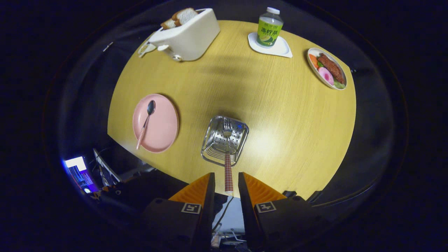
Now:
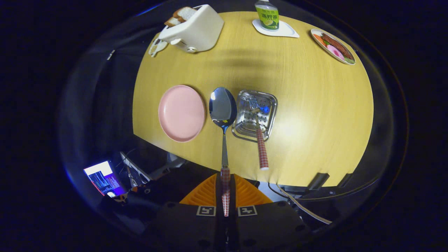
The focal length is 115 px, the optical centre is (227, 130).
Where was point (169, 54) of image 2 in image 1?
[156, 57]
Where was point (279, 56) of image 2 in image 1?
[263, 77]
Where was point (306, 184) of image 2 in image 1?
hidden
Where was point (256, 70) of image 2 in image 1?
[236, 88]
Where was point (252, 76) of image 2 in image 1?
[231, 95]
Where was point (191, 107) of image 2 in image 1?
[165, 118]
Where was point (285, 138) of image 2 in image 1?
[254, 159]
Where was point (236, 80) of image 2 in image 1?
[214, 96]
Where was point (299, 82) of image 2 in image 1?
[278, 105]
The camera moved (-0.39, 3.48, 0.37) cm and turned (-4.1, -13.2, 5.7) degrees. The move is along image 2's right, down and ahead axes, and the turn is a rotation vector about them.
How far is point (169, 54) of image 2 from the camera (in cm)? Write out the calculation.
Same point in image 1: (156, 57)
Lens distortion: too large to triangulate
Depth ≈ 34.7 cm
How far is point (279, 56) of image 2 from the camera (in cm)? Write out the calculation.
Same point in image 1: (263, 77)
Lens distortion: too large to triangulate
Depth ≈ 22.9 cm
